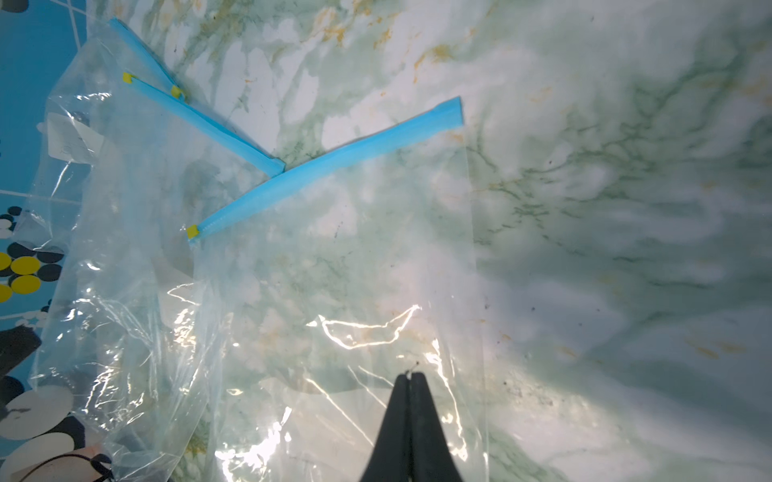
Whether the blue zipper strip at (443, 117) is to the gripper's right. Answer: Yep.
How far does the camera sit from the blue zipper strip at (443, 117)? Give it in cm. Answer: Close to 13.9 centimeters.
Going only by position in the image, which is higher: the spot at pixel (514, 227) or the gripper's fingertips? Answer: In the image, the spot at pixel (514, 227) appears higher than the gripper's fingertips.
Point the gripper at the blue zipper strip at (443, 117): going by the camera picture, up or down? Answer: In the picture, up.
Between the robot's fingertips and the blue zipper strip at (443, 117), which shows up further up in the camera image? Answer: In the camera image, the blue zipper strip at (443, 117) appears further up.
